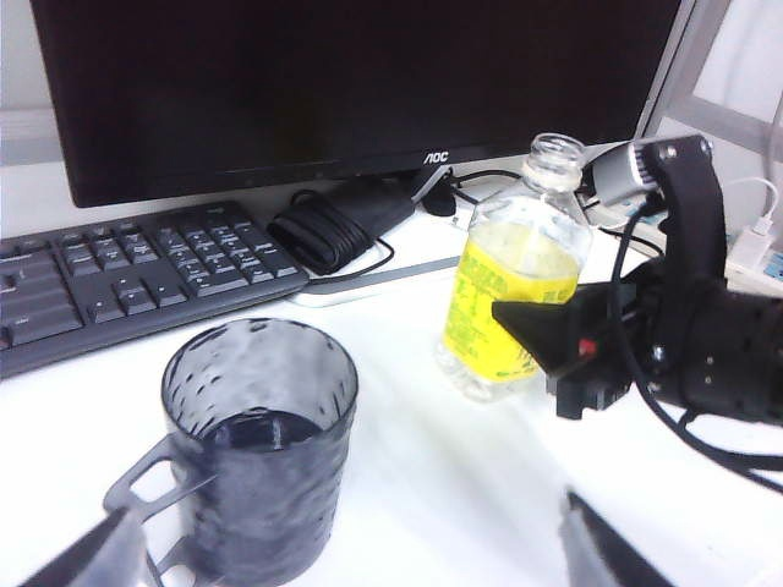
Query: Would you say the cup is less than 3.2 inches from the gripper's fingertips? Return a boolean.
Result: false
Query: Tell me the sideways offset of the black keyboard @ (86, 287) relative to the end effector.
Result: left: 7.7 inches
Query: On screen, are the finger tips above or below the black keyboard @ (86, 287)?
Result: below
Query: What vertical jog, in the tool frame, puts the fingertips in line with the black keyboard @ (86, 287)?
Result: down: 3.6 inches
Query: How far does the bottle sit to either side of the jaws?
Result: right: 2.9 inches
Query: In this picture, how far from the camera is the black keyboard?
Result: 14.1 inches
